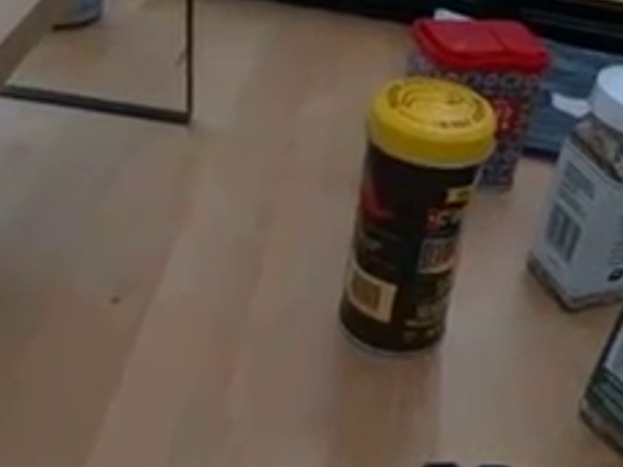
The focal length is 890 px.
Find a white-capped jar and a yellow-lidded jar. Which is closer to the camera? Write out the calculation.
White-capped jar: pixel (618, 167), depth ≈ 38.1 cm
Yellow-lidded jar: pixel (430, 116), depth ≈ 32.7 cm
Comparison: 32.7 < 38.1
Closer: yellow-lidded jar
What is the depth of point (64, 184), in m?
0.442
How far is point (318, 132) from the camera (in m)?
0.518
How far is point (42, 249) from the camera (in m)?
0.404
